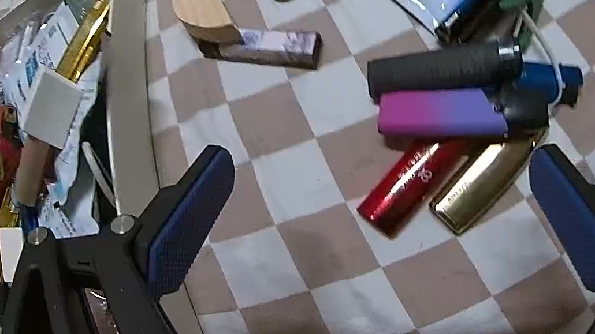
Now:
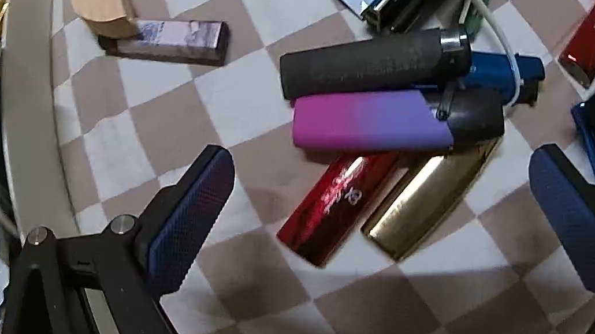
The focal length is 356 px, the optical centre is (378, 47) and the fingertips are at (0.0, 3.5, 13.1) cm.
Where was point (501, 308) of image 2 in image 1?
[543, 282]
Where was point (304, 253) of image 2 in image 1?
[378, 225]
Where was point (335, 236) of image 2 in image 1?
[407, 210]
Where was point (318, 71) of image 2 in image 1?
[398, 74]
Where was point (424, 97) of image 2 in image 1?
[485, 95]
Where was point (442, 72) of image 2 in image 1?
[499, 75]
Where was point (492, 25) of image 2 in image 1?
[540, 39]
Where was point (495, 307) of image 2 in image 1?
[538, 281]
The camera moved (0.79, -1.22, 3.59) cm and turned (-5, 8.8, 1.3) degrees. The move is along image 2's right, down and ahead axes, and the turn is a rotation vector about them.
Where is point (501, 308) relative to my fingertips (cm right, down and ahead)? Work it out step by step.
In image 1: (543, 282)
Lens distortion: too large to triangulate
Depth by eye: about 11.8 cm
Right of the camera: about 5.4 cm
Down from the camera: about 11.5 cm
Offset = (right, down, depth) - fingertips = (5.4, 11.5, 11.8) - (0.0, 3.5, 13.1) = (5.4, 8.0, -1.3) cm
Would the fingertips close on that exact spot? no
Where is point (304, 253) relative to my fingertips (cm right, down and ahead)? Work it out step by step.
In image 1: (378, 225)
Lens distortion: too large to triangulate
Depth by eye: about 12.2 cm
Right of the camera: about -3.0 cm
Down from the camera: about 8.2 cm
Offset = (right, down, depth) - fingertips = (-3.0, 8.2, 12.2) - (0.0, 3.5, 13.1) = (-3.0, 4.7, -0.9) cm
Would the fingertips close on that exact spot? no
